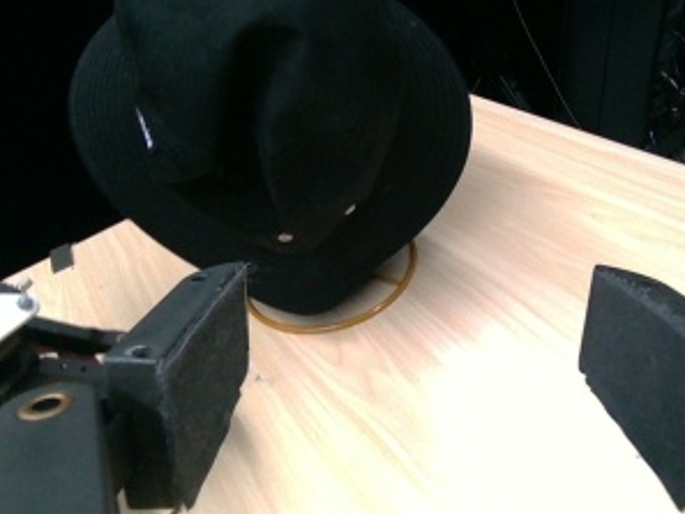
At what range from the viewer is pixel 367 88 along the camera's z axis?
0.799ft

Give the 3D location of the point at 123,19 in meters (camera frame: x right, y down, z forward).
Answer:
(-0.114, -0.124, 0.265)

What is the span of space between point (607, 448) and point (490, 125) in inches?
14.96

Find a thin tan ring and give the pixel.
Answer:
(340,319)

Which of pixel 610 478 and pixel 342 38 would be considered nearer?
pixel 342 38

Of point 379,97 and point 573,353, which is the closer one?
point 379,97

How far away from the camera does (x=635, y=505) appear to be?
0.815ft

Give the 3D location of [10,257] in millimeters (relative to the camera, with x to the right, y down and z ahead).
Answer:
(-717, 0, 1113)

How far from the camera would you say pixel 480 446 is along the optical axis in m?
0.292

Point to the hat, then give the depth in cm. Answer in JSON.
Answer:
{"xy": [273, 107], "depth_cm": 23.8}

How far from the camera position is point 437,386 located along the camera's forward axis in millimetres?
328

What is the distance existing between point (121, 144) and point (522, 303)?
0.302m

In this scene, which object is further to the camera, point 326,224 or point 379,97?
point 326,224

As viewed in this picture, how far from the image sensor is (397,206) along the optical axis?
34.5cm

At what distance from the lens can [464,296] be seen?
0.378 meters

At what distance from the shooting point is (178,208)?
0.350m

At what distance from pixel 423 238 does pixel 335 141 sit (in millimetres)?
207

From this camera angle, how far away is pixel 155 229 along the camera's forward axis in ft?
1.199

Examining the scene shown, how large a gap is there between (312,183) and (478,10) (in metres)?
1.377
